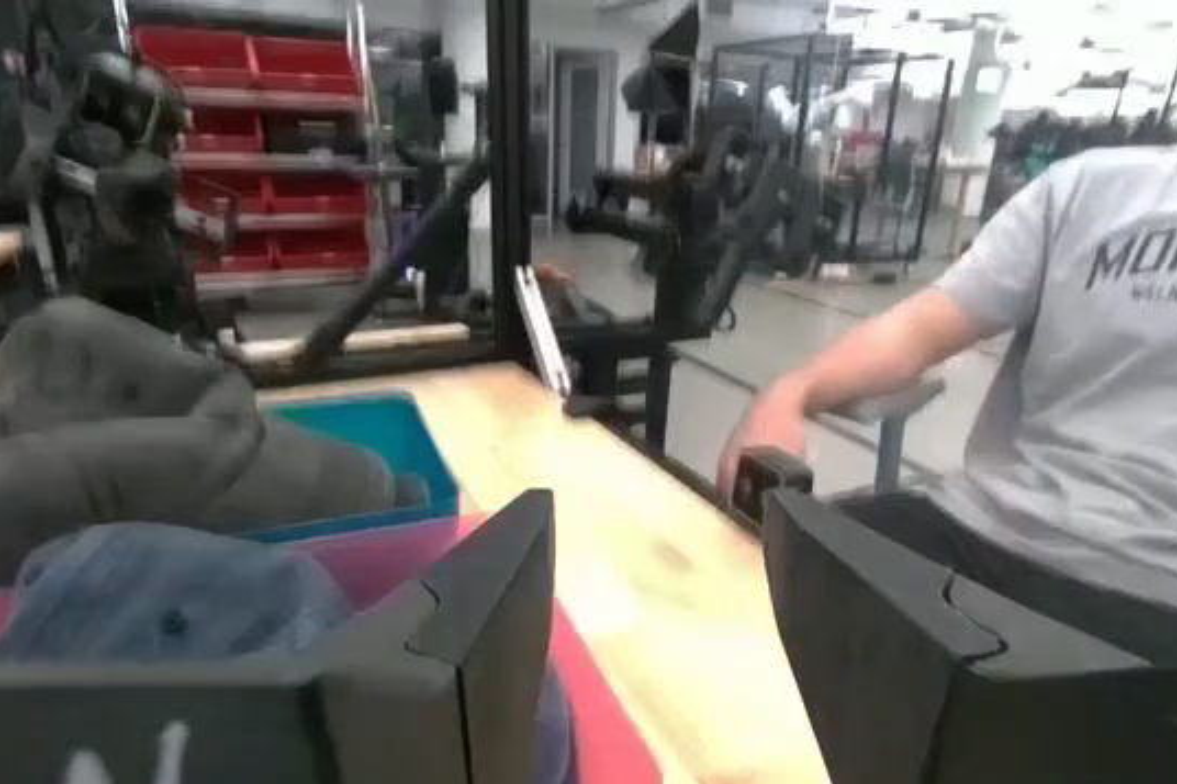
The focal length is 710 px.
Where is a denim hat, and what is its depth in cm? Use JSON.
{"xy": [154, 594], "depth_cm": 25.4}
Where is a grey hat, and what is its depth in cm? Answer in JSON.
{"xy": [132, 429], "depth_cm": 32.6}
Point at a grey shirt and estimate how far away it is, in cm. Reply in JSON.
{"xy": [1121, 396], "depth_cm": 58.1}
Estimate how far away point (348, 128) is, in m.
3.65
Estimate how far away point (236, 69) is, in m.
3.41
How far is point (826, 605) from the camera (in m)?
0.08
